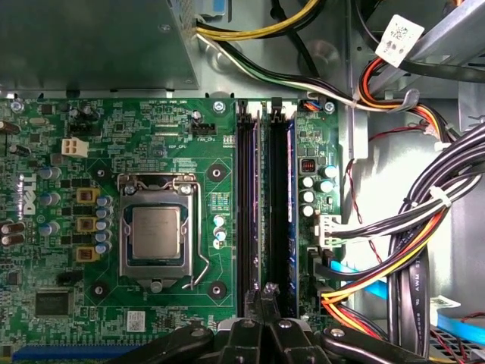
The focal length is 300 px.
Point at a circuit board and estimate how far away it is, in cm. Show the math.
Position in the image: (68, 200)
Edges: (117, 100), (117, 344)
Apparent size = 344 - 100 = 244 px
Physical size ~ 15.7 cm
Distance from the camera = focal length * physical size / apparent size = 300 * 15.7 / 244 = 19.3 cm
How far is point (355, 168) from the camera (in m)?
0.210
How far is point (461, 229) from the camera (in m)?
0.214
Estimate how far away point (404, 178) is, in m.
0.213
